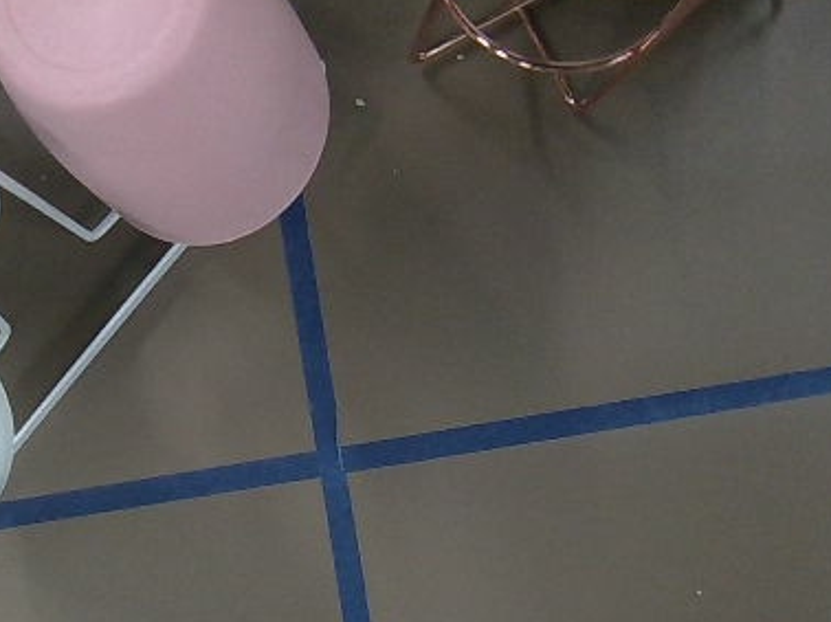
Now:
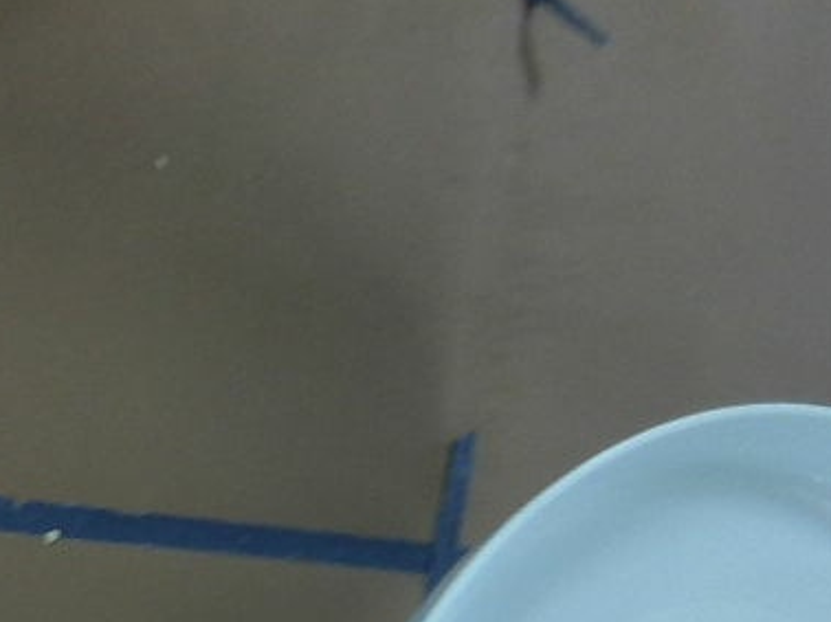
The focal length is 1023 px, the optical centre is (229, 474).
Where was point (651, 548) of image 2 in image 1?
out of view
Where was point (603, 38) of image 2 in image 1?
out of view
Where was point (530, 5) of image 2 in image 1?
out of view
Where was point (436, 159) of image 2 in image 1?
out of view
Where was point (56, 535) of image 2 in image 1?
out of view
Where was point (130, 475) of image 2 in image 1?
out of view
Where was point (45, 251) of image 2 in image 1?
out of view
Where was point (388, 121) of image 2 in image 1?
out of view
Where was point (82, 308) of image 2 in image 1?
out of view
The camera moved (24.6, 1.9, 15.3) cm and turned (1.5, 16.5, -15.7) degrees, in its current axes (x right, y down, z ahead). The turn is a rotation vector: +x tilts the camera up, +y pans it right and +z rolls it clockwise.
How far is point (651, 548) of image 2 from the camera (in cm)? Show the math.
Match in image 1: out of view, so can't triangulate
Depth by eye ≈ 19.4 cm
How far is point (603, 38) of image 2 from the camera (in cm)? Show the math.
Match in image 1: out of view, so can't triangulate
Depth by eye ≈ 33.0 cm
